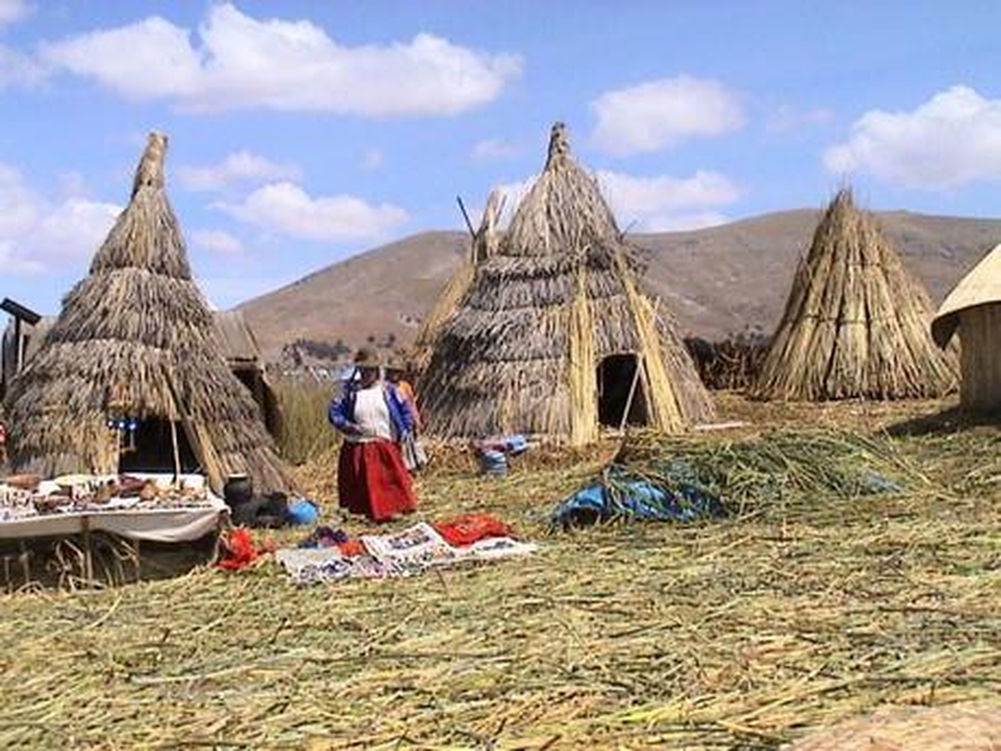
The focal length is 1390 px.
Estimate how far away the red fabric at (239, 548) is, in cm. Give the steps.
Endpoints: (236, 526), (236, 571)
Actual size ≈ 22.1 cm
Size in the image = 571 - 526 = 45 px
Distance = focal length * actual size / size in the image = 1390 * 22.1 / 45 = 682.6 cm
